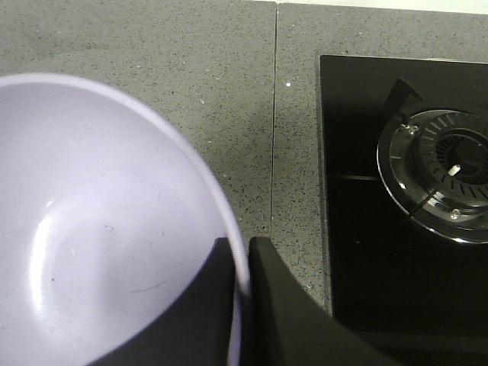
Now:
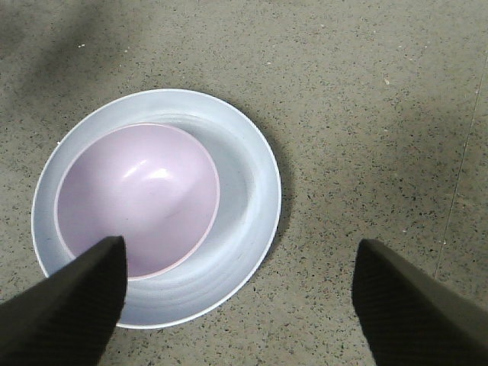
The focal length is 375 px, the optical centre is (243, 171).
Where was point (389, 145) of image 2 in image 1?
[214, 153]
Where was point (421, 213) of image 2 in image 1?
[250, 201]
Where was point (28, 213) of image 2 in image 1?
out of view
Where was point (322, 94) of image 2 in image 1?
hidden
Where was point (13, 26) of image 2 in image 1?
out of view
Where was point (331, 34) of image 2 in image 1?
[148, 72]
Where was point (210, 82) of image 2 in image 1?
hidden
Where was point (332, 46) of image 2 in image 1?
[151, 83]
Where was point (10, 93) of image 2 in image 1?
out of view
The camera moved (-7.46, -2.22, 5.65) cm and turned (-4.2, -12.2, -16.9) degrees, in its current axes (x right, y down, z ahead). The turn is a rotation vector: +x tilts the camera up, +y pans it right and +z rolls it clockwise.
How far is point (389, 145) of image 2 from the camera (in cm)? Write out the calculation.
Same point in image 1: (214, 153)
Lens distortion: small
With the camera's turn undone = (214, 153) rotated by (4.2, 12.2, 16.9) degrees = (304, 129)
Disparity in x = 304 - 389 = -85 px
Pixels from centre = 304 - 243 = 61 px
Depth = (focal length × move right - pixels from centre × move ahead) / disparity = (375 × (-7.46) - 61 × 5.65) / (-85) = (-2797.5 - 344.65) / (-85) = -3142.15 / (-85) = 37.0 cm
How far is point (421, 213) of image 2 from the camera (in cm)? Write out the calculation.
Same point in image 1: (250, 201)
Lens distortion: small
With the camera's turn undone = (250, 201) rotated by (4.2, 12.2, 16.9) degrees = (325, 187)
Disparity in x = 325 - 421 = -96 px
Pixels from centre = 325 - 243 = 82 px
Depth = (focal length × move right - pixels from centre × move ahead) / disparity = (375 × (-7.46) - 82 × 5.65) / (-96) = (-2797.5 - 463.3) / (-96) = -3260.8 / (-96) = 34.0 cm
